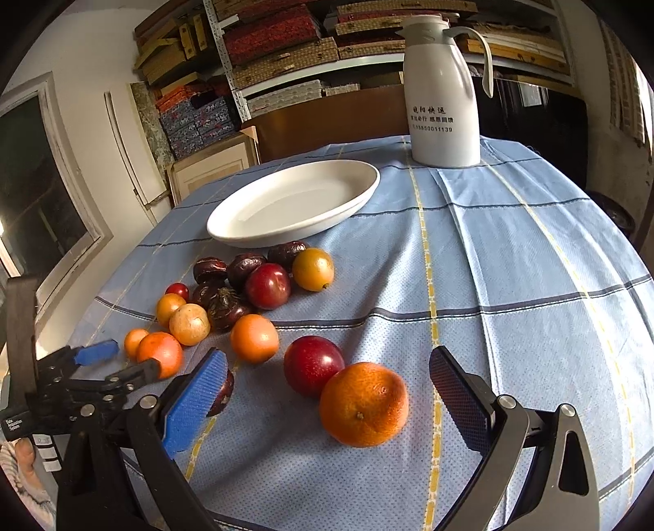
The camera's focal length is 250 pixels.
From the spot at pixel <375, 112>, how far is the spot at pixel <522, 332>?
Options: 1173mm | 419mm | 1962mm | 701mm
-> 1173mm
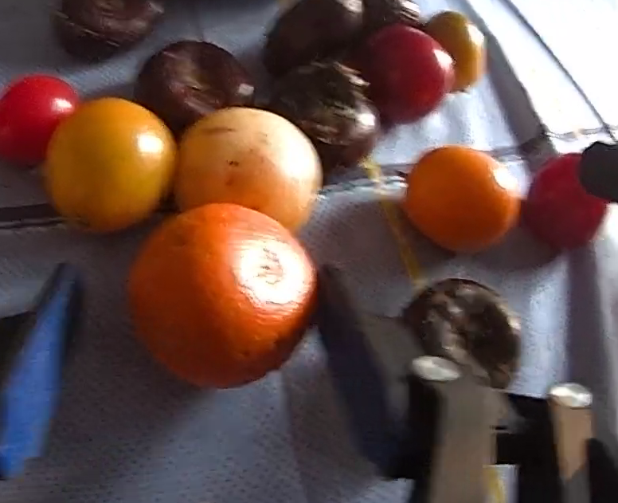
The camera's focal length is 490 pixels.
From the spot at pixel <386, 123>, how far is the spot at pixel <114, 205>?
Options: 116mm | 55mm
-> 116mm
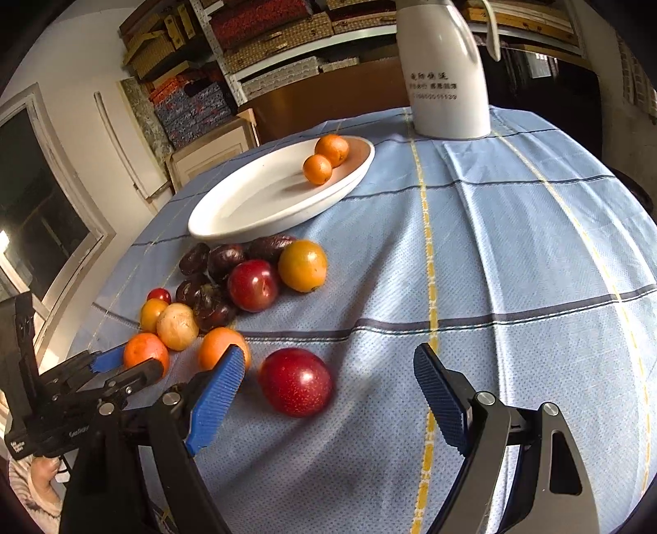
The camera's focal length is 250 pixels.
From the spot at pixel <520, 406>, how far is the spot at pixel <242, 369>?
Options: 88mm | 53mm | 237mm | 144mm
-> 144mm
